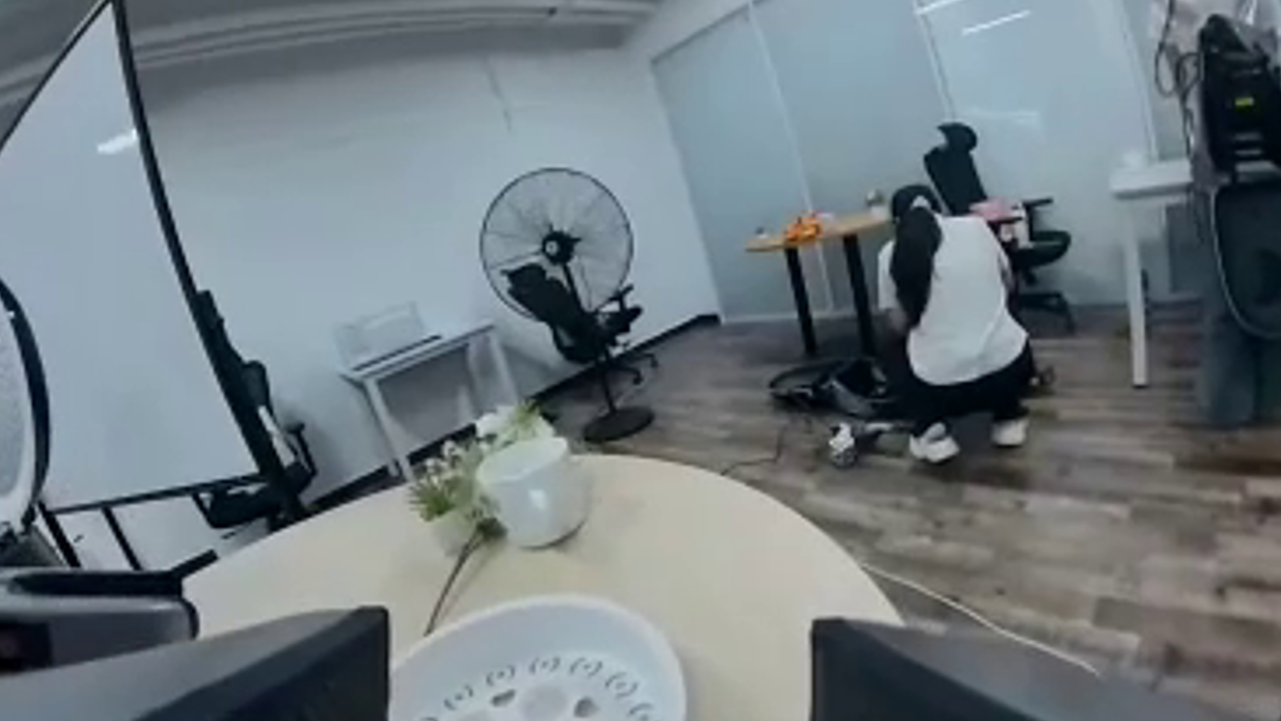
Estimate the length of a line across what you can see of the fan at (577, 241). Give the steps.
Physical size: about 77.0 cm
Opposite edges: (481, 241), (631, 241)
Size in the image = 631 - 481 = 150 px
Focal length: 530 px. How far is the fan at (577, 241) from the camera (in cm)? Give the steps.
Distance = focal length * physical size / size in the image = 530 * 77.0 / 150 = 272.1 cm
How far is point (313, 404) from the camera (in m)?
2.903
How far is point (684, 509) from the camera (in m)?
0.505
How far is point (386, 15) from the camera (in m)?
2.680
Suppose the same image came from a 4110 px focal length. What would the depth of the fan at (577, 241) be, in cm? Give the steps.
Distance = focal length * physical size / size in the image = 4110 * 77.0 / 150 = 2109.8 cm
